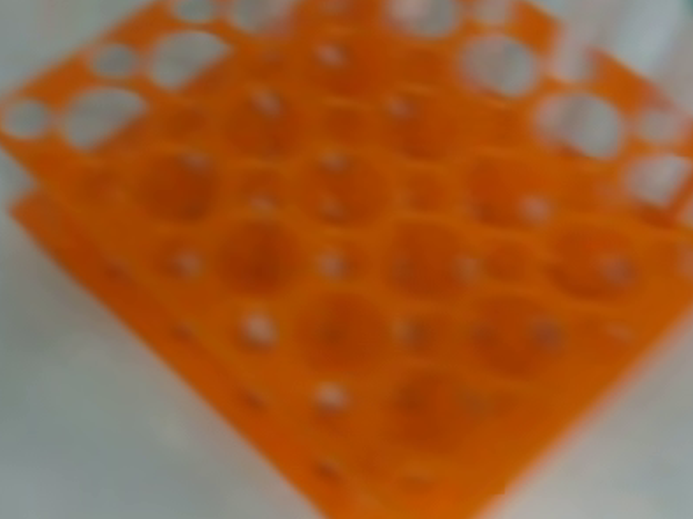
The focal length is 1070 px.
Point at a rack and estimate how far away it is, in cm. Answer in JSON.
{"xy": [386, 285], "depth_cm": 33.4}
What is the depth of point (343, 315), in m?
0.33
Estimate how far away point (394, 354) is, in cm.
32.4
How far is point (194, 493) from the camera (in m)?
0.35
